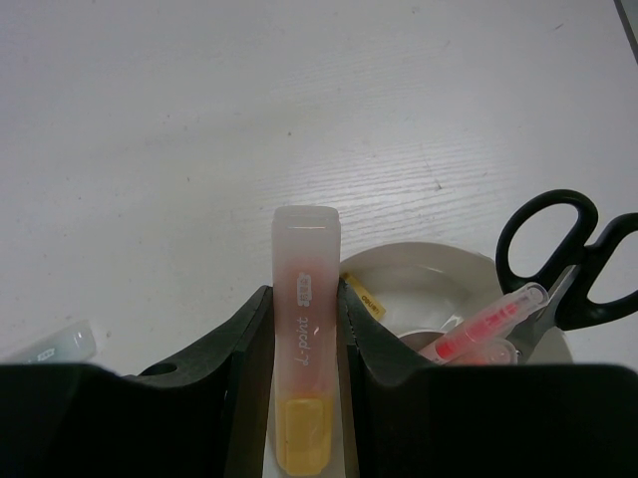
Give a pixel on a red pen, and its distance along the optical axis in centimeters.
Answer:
[478,329], 16.0 centimeters

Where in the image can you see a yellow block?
(360, 290)

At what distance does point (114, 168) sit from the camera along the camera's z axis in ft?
1.036

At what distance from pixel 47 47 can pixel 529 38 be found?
1.359ft

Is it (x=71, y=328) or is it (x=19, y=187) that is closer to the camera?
(x=71, y=328)

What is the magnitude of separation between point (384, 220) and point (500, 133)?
116mm

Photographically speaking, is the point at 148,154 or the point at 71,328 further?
the point at 148,154

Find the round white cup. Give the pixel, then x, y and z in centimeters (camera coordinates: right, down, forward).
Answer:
[419,290], at (6.8, 3.4, 27.3)

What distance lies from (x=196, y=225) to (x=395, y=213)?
0.497 feet

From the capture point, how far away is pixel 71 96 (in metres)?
0.332

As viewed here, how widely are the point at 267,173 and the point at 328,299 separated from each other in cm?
19.1

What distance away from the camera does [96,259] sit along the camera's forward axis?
301mm

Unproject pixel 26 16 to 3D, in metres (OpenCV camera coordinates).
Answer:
(-0.265, -0.203, 0.352)

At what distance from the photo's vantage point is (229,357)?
8.1cm

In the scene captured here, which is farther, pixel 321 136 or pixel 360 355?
pixel 321 136

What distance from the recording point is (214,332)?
9.7 centimetres

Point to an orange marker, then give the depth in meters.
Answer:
(304, 339), 0.141 meters

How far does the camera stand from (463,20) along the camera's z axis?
32.8cm

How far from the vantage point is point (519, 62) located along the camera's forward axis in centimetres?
31.7

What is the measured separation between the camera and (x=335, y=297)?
13.9 centimetres

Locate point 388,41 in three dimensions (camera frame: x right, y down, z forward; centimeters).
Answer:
(5.6, -16.8, 32.7)
